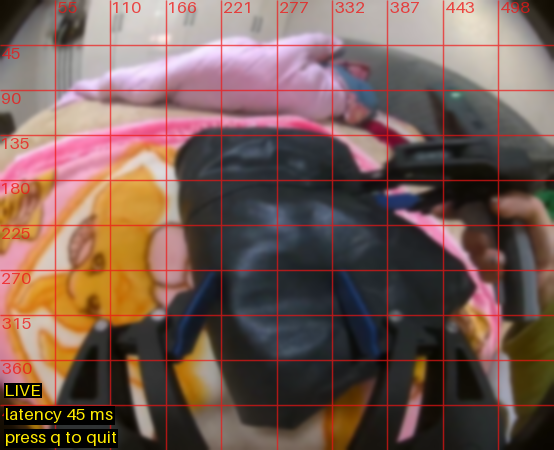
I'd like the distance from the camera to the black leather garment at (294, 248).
around 129 millimeters
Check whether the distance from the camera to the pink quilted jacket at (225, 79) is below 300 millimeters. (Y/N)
N
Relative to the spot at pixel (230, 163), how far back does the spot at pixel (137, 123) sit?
around 230 millimeters
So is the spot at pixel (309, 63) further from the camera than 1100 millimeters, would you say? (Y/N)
N
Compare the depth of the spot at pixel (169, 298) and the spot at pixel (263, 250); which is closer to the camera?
the spot at pixel (263, 250)
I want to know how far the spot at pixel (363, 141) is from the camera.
around 761 millimeters
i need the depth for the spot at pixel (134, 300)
around 161 millimeters
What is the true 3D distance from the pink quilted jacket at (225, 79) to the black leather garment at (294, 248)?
around 643 millimeters
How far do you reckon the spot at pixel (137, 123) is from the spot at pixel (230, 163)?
around 433 millimeters
